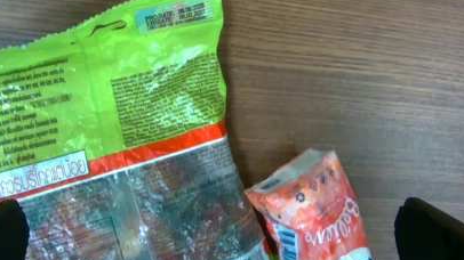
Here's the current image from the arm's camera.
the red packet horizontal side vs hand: right
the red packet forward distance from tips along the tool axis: 7.1 cm
